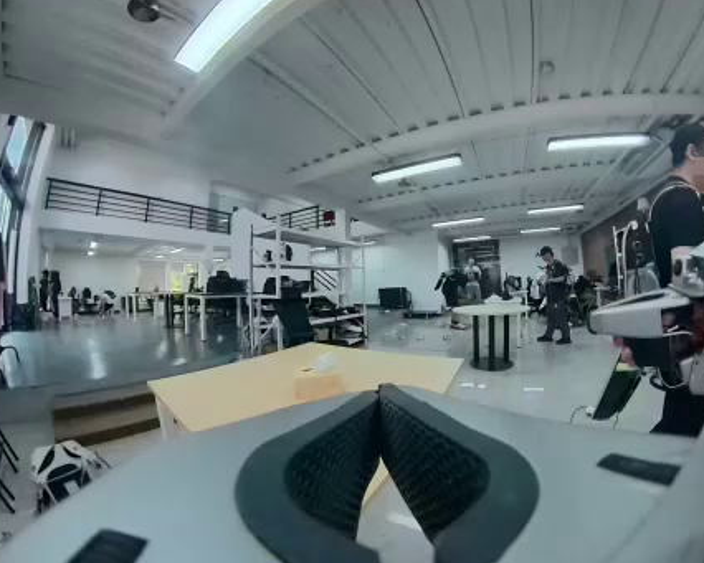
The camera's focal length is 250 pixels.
Seen from the camera, pixel (531,167) lies at a depth of 3.15 metres.
The distance from the camera to the tissue box @ (319,382) is 0.81 metres.
Between pixel (280,241) and pixel (395,104), the one lying at greater depth is pixel (280,241).
The depth of pixel (357,144) is 2.77 metres.
Seen from the camera, pixel (349,162) lies at a depth of 2.95 metres.
The estimated depth of pixel (561,347) from the camera is 3.02 metres.
The segment joining pixel (561,347) and the tissue box @ (319,382) has a length of 4.02 metres.
